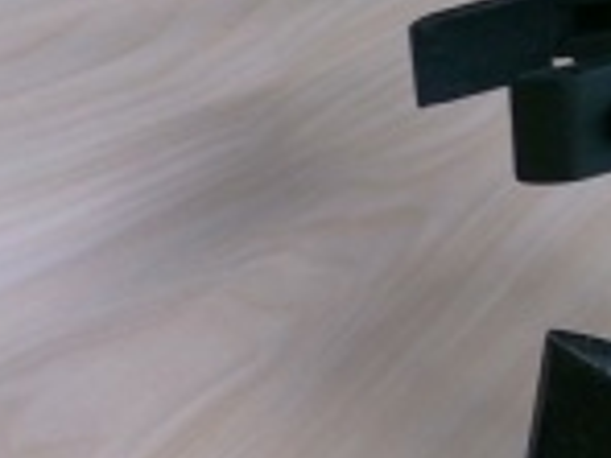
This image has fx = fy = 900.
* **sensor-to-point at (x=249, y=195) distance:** 34 centimeters
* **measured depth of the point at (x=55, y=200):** 29 centimeters
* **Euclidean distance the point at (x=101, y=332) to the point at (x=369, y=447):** 10 centimeters
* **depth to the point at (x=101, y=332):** 27 centimeters
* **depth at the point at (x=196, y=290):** 30 centimeters
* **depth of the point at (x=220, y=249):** 32 centimeters
